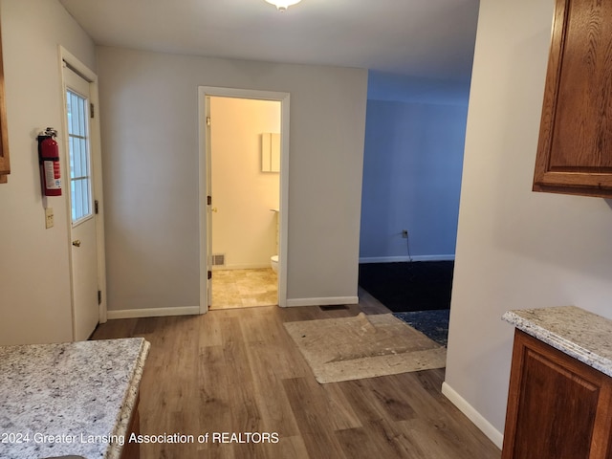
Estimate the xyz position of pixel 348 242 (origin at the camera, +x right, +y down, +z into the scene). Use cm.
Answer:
(43, 13, 405)

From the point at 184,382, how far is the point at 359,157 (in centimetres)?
254

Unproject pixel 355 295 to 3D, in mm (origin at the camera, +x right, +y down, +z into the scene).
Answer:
(518, 699, 4176)

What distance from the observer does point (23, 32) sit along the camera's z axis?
74.0 inches

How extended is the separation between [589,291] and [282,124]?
2.79 m

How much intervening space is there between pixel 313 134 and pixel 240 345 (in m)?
2.02

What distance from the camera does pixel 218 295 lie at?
4.30 m

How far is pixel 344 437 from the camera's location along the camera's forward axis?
212 cm

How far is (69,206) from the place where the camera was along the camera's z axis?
252cm

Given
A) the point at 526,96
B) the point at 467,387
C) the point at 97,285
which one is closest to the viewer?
the point at 526,96

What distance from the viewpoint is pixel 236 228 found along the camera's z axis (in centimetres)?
529

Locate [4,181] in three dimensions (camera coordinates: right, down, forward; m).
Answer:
(-0.96, -0.15, 1.26)

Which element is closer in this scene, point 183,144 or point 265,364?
point 265,364

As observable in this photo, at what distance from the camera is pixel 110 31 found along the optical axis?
9.39 ft

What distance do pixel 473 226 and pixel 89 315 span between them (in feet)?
9.43

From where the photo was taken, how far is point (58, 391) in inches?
38.4

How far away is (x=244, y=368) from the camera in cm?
280

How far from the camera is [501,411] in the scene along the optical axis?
80.2 inches

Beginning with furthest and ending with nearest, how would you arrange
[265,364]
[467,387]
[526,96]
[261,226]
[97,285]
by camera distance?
[261,226] → [97,285] → [265,364] → [467,387] → [526,96]

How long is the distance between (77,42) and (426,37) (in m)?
2.42

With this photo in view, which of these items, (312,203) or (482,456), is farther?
(312,203)

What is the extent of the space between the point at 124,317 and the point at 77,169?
1.43m

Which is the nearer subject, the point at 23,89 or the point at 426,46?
the point at 23,89
